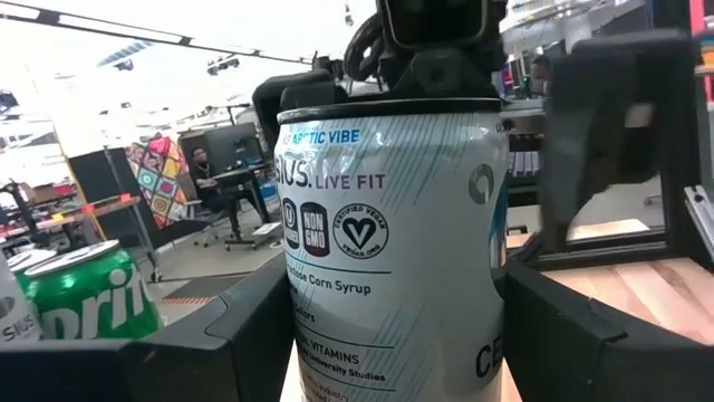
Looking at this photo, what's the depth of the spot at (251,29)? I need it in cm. 428.1
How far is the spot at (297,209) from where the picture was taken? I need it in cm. 7.5
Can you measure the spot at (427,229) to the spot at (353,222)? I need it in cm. 1.4
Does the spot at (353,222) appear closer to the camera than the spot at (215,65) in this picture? yep
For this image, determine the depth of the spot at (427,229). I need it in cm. 6.8
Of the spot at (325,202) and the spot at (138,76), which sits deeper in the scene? spot at (138,76)
